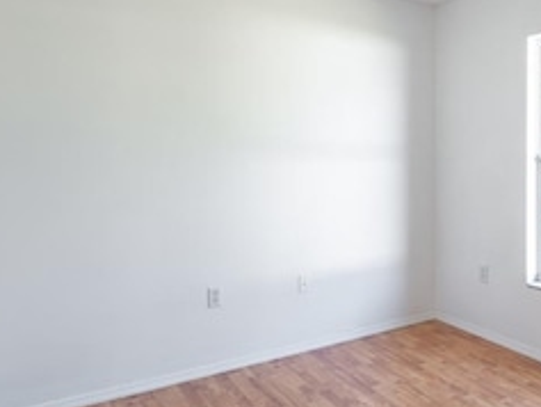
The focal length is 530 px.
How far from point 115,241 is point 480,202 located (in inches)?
92.2

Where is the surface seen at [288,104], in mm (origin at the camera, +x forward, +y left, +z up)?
(3550, -175, 665)

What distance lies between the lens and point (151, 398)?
320 centimetres

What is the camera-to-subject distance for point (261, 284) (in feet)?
11.7

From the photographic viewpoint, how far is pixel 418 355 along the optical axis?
339cm

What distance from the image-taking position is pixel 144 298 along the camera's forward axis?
3.30 m

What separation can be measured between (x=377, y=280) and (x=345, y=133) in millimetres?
1109

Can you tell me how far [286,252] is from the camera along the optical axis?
362cm

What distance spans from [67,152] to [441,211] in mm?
2549

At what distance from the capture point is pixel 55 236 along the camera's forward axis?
3.13m

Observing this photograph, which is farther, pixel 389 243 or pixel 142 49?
pixel 389 243

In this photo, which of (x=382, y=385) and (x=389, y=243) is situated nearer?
(x=382, y=385)

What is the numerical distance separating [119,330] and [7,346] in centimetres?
49

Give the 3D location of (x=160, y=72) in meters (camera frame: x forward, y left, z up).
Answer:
(3.24, 0.55, 0.76)

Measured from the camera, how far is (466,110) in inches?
145

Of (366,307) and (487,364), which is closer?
(487,364)

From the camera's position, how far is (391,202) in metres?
3.91

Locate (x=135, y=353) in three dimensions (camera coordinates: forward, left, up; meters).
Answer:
(3.30, 0.66, -0.81)

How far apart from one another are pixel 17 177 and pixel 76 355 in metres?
0.97

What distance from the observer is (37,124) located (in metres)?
3.06

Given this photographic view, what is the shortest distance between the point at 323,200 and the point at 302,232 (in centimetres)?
26
